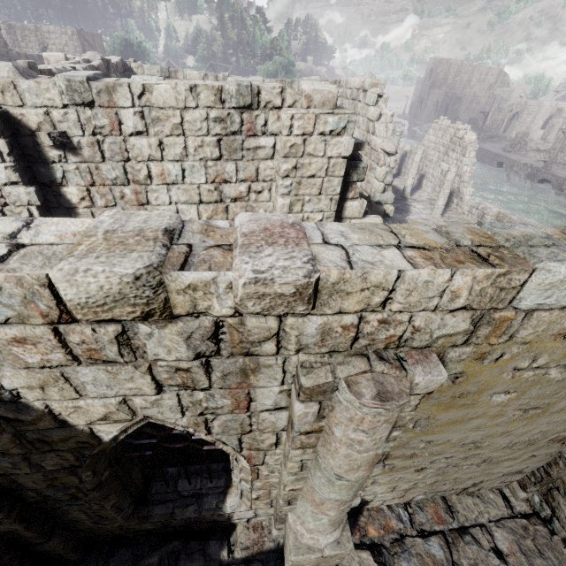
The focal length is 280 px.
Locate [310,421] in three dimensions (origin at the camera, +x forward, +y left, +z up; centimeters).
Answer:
(272, -27, -133)

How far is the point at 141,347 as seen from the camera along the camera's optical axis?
2.21 metres

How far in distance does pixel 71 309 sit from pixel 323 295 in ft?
5.64

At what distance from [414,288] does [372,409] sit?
1009mm

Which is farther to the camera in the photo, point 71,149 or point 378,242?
point 71,149

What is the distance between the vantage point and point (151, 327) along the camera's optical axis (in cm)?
210

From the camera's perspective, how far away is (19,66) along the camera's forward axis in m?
4.27

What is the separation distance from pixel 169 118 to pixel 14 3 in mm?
86647

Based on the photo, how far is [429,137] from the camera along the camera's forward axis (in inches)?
858

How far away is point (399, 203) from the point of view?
20000mm

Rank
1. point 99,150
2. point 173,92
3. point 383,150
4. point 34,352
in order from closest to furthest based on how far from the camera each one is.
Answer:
point 34,352 < point 173,92 < point 99,150 < point 383,150

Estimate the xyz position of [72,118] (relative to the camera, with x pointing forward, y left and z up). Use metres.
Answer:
(4.51, 3.36, 2.63)

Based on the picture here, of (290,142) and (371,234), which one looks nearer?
(371,234)

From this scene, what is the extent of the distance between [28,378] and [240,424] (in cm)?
196

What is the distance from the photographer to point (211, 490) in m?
4.95

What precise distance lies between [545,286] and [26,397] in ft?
14.4

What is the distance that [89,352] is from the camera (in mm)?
2182

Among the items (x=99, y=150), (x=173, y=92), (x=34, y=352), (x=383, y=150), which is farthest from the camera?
(x=383, y=150)

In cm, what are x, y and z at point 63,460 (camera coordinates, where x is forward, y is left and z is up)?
(316, 245, -198)

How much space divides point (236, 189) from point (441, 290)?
14.7 feet

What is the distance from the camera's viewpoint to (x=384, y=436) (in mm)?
2559

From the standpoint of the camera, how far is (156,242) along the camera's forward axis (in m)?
2.01

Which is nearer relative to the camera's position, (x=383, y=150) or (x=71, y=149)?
(x=71, y=149)
